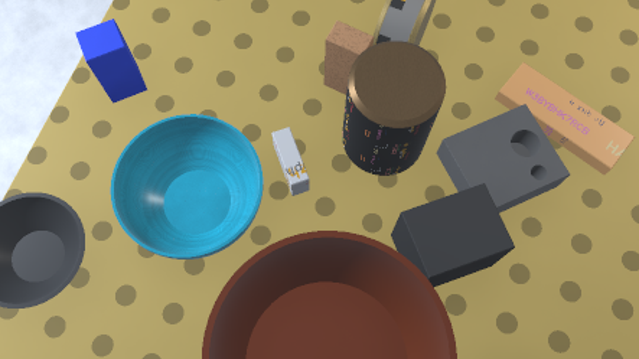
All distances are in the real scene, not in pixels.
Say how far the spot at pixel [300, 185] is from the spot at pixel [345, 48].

12.0 cm

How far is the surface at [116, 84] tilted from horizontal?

90 deg

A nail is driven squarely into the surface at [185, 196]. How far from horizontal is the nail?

90 deg

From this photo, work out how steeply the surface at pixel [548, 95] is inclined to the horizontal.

0 deg

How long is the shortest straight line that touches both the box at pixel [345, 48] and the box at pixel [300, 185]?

6.4 cm

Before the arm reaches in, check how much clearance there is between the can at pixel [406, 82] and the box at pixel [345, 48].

0.9 cm

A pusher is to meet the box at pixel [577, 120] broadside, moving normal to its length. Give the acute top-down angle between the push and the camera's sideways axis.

52 deg

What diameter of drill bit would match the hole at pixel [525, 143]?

2.5 cm

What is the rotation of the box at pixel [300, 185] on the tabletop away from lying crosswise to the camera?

70 deg

